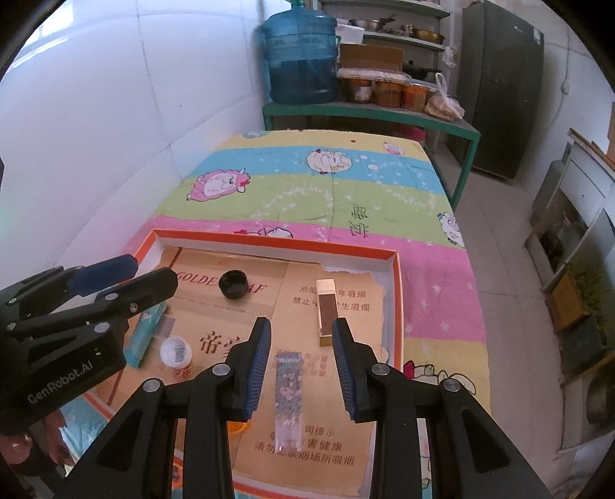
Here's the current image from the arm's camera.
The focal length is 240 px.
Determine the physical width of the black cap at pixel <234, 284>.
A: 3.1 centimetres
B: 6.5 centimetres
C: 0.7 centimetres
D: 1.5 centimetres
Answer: A
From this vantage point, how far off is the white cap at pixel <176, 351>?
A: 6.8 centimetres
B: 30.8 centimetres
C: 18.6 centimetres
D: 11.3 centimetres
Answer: C
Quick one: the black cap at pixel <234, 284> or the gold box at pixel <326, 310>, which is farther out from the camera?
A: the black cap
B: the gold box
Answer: A
